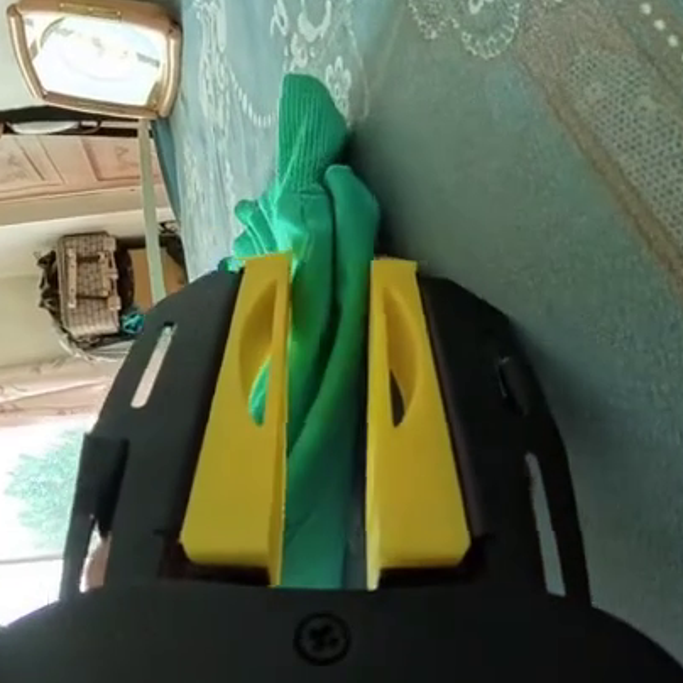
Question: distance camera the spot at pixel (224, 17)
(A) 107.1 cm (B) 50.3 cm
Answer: B

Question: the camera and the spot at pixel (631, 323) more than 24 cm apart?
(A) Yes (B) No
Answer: B

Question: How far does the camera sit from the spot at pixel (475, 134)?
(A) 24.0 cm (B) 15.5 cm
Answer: B

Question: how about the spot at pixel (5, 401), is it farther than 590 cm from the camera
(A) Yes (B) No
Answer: B

